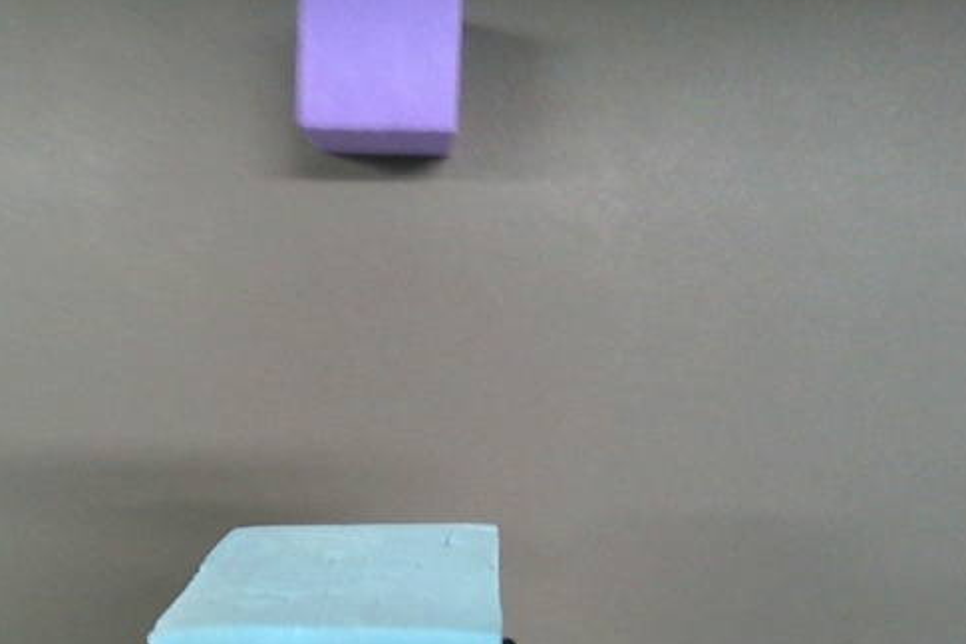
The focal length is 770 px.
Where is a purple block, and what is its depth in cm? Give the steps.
Pixel: (378, 20)
Edge pixels: (297, 54), (460, 59)
Size in pixels = sqrt((460 - 297)^2 + (59 - 54)^2) = 163 px
Physical size ≈ 6.4 cm
Depth = focal length * physical size / size in pixels = 770 * 6.4 / 163 = 30.2 cm
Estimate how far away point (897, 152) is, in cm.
34.6
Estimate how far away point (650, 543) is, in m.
0.380
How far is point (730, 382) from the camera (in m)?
0.366
